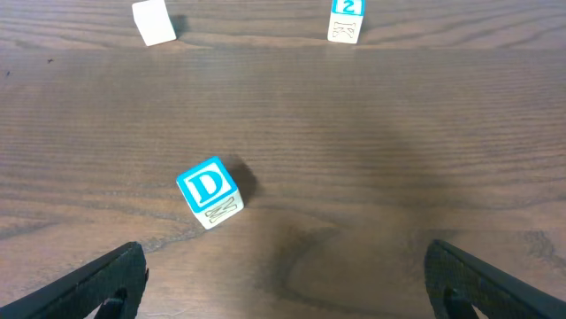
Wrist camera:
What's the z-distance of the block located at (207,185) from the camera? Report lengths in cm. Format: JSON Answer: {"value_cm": 17.7}
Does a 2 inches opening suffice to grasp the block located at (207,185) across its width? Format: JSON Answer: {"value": true}
